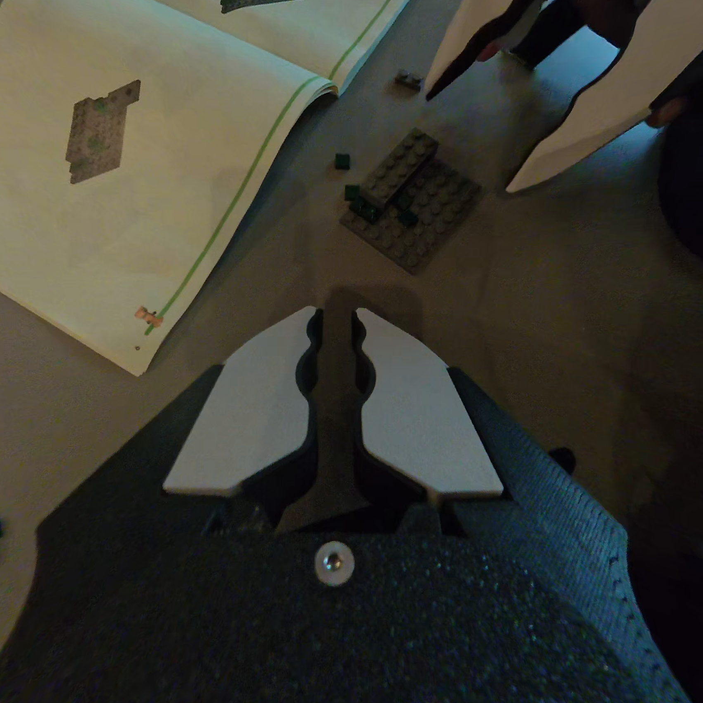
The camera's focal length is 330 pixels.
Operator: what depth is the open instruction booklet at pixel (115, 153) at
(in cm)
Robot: Estimated at 16.2 cm.
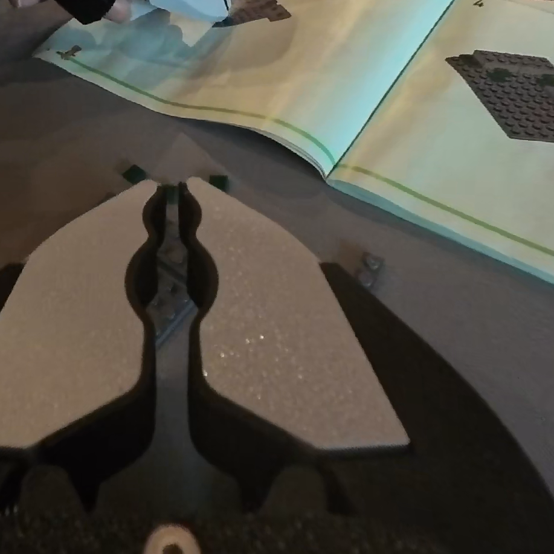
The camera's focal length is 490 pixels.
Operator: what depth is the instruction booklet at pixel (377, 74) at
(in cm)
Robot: Estimated at 22.8 cm.
